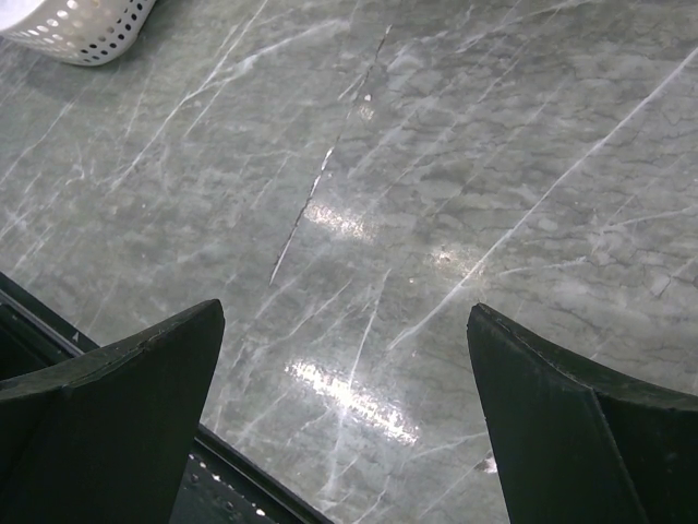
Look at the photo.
Query: Say which is more distant from the camera: the surface at (169, 46) or the surface at (489, 68). Use a full sentence.
Result: In terms of distance to the camera, between the surface at (169, 46) and the surface at (489, 68) the larger belongs to the surface at (169, 46).
Query: Can you measure the surface at (19, 286) to the surface at (36, 92)? Roughly is fine. Use a full sentence.
Result: The distance separating the surface at (19, 286) and the surface at (36, 92) is roughly 9 in.
Query: Now find how far the surface at (382, 372) is from the surface at (169, 46). Roughly is fine. Use a full sentence.
Result: The distance from the surface at (169, 46) to the surface at (382, 372) is 14 in.
Query: i need the depth for the surface at (593, 484)
Roughly is fine. Tell me briefly.
Result: The depth of the surface at (593, 484) is 3 in.
Query: How much larger is the depth of the surface at (36, 92) than that of the surface at (278, 355)? Roughly is fine. Use a full sentence.
Result: From the viewpoint, the surface at (36, 92) is farther than the surface at (278, 355) by approximately 7 in.
Query: Guess how far the surface at (382, 372) is from the lens. Roughly is fine. Use a full sentence.
Result: The distance from the camera to the surface at (382, 372) is 10 in.
Query: distance camera the surface at (19, 286)
Roughly is fine. Use a full sentence.
Result: The distance from the camera to the surface at (19, 286) is 16 in.
Query: Kindly provide the distance between the surface at (593, 484) and the surface at (278, 355). Roughly is fine. Use a full sentence.
Result: A string stretched from the surface at (593, 484) to the surface at (278, 355) would measure 9 in.
